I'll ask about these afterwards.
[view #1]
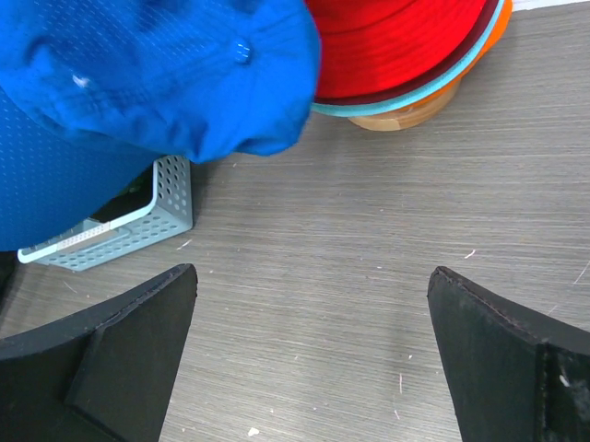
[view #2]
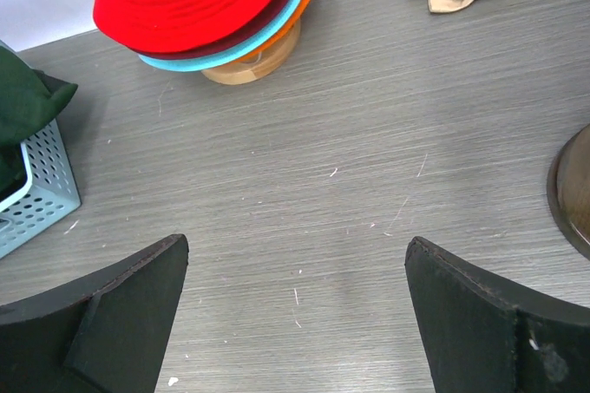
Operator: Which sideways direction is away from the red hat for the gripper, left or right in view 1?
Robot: Left.
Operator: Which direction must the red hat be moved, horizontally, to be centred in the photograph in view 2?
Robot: Right.
